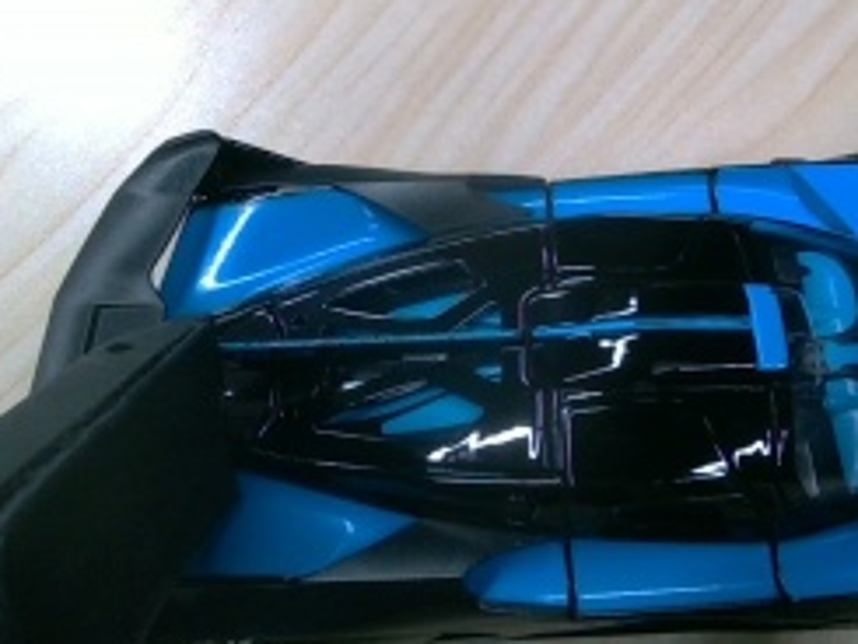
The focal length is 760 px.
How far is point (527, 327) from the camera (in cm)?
9.4
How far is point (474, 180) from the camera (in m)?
0.111
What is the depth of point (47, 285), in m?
0.135
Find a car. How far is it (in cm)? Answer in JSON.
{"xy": [597, 390], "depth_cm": 9.1}
